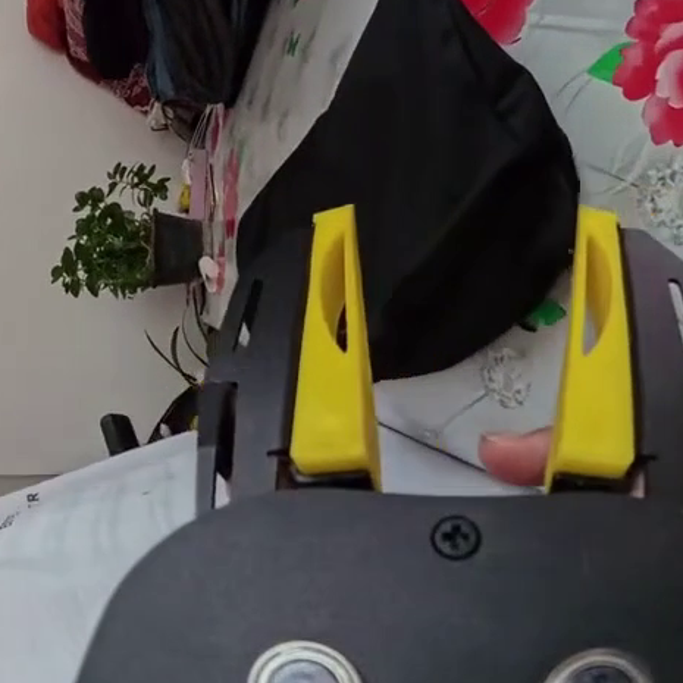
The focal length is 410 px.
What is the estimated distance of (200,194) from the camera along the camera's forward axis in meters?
1.209

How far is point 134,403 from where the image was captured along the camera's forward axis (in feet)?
4.960

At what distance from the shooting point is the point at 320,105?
1.277 feet

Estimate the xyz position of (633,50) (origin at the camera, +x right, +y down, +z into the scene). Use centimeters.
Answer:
(11.1, -10.8, 10.5)

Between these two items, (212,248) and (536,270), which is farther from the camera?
(212,248)

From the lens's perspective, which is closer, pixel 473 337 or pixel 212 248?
pixel 473 337

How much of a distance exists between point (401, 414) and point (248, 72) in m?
0.740

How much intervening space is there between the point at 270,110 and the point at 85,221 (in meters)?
0.815

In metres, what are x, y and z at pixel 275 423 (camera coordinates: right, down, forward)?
(-0.012, 0.015, 0.078)

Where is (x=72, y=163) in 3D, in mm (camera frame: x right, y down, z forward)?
(-1102, -598, 1406)

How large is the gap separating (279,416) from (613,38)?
180mm

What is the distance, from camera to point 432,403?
0.854 feet

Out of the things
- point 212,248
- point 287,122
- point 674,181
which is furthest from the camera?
point 212,248

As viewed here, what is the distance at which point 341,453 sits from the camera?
0.236 ft

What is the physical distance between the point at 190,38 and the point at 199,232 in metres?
0.569

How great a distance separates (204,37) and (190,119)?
677 millimetres

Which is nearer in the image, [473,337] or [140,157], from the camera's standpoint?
[473,337]

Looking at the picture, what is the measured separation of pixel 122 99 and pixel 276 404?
188.2 centimetres

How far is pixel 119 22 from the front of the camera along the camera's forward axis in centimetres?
56.2

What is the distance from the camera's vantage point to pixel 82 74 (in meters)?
1.338

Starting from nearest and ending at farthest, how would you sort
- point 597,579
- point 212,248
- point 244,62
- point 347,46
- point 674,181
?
point 597,579, point 674,181, point 347,46, point 244,62, point 212,248

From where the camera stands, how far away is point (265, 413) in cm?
7.9

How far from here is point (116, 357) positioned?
4.846 ft
